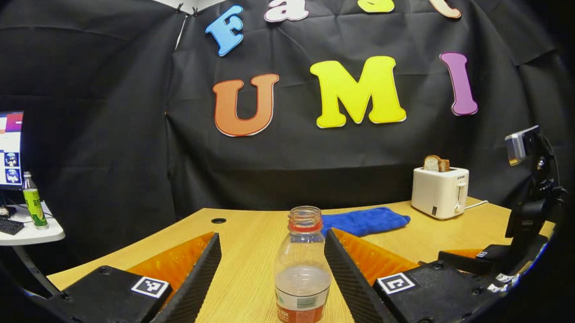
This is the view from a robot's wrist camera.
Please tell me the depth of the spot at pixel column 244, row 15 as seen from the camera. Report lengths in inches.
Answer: It's roughly 29.9 inches from the lens.
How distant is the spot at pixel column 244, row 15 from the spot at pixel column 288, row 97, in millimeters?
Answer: Roughly 574 millimeters in a straight line.
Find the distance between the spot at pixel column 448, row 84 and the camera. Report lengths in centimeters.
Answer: That's 60.7 centimeters.
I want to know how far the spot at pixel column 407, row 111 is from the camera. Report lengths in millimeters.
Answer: The depth is 646 millimeters.
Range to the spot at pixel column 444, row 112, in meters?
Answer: The depth is 0.624 meters.
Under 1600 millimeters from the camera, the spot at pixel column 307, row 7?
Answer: Yes
